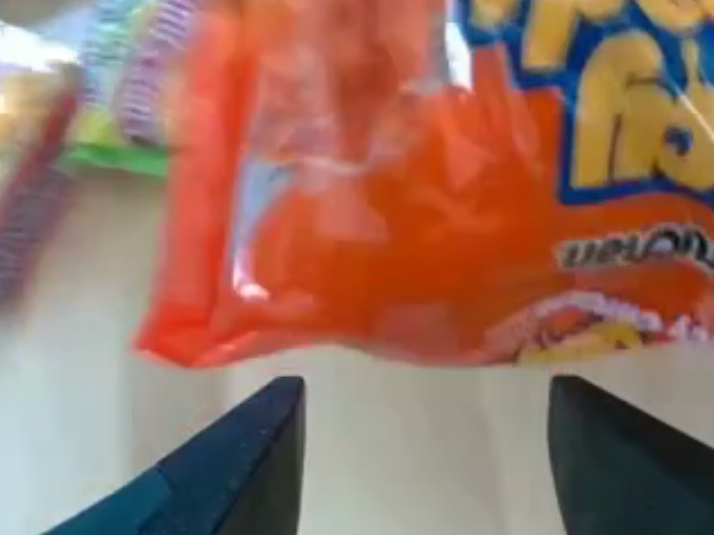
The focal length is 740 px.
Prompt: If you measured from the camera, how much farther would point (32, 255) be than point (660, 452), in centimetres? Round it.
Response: about 25 centimetres

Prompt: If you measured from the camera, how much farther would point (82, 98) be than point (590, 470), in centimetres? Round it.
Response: about 22 centimetres

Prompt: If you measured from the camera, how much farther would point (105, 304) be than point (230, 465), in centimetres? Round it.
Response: about 23 centimetres

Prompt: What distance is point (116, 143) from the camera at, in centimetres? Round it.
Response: about 29 centimetres

